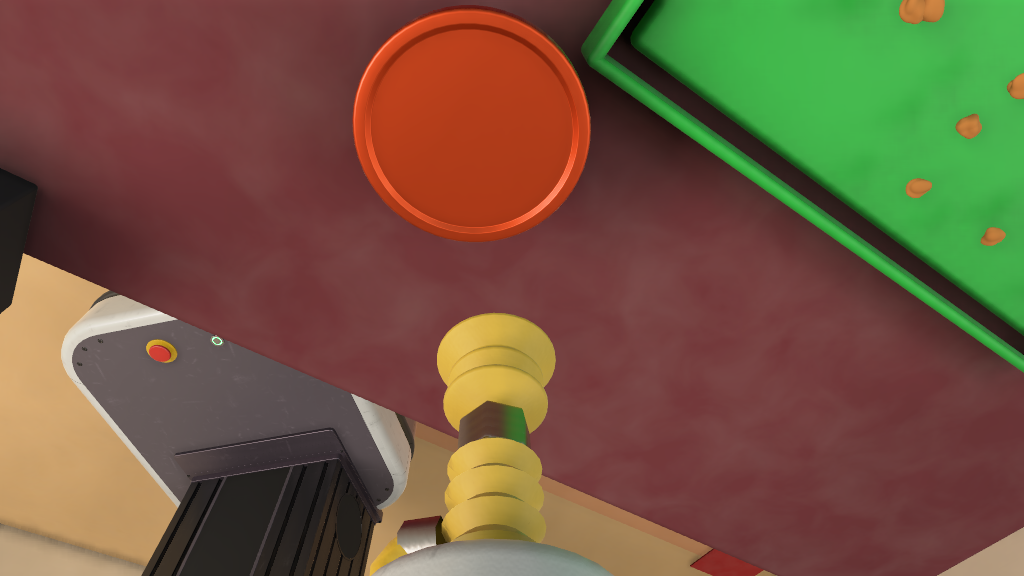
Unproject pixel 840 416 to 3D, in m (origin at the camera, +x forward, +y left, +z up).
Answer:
(0.405, -0.226, -0.089)

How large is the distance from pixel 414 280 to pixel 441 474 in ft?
4.18

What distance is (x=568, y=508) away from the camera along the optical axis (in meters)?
1.59

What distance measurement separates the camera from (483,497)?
0.282ft

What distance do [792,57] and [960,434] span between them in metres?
0.32

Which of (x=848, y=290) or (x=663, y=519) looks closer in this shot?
(x=848, y=290)

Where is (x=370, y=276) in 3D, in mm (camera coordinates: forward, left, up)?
(338, 81, 7)

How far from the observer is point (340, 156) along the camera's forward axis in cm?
29.9

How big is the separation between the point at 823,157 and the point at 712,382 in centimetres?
16.1

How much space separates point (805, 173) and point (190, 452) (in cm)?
114.3

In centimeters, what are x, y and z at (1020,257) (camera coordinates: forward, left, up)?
(32.1, -27.8, 1.7)

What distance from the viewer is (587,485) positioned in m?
0.44

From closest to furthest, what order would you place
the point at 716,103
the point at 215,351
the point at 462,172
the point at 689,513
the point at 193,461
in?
the point at 462,172 < the point at 716,103 < the point at 689,513 < the point at 215,351 < the point at 193,461

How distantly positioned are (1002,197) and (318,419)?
3.278ft

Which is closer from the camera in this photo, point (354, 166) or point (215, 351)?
point (354, 166)

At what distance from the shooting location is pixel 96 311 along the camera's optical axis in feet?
3.15

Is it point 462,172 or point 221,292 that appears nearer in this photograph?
point 462,172

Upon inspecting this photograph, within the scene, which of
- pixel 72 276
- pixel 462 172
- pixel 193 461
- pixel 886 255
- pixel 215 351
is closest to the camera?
pixel 462 172

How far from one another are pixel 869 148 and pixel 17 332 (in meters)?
1.56

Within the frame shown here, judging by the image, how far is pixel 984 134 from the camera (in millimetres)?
283

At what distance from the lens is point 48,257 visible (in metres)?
0.33

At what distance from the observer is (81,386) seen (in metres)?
1.00

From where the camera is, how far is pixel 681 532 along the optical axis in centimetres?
47.5
